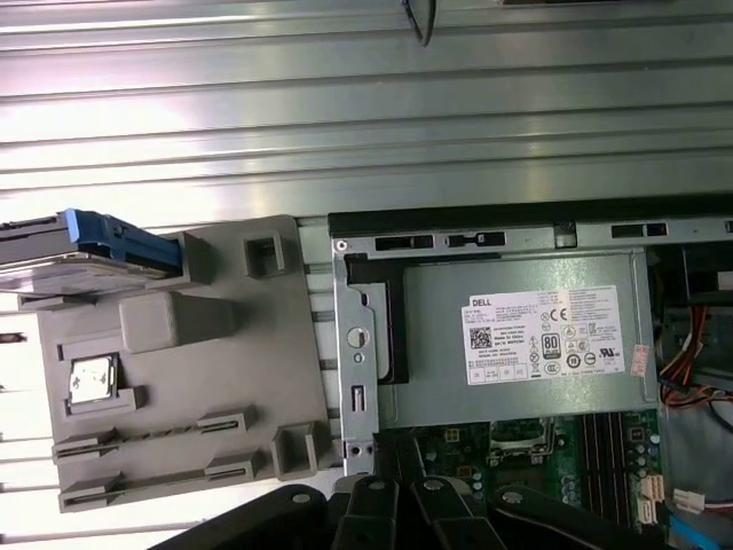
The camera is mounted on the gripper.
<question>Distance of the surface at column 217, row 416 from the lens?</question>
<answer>34.4 centimeters</answer>
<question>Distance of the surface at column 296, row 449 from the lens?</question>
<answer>35.0 centimeters</answer>
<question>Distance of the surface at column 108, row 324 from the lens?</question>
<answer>36.1 centimeters</answer>
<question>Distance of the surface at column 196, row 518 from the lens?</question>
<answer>36.2 centimeters</answer>
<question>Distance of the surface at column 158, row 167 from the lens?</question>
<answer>37.9 centimeters</answer>
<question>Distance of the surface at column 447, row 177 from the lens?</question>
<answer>38.5 centimeters</answer>
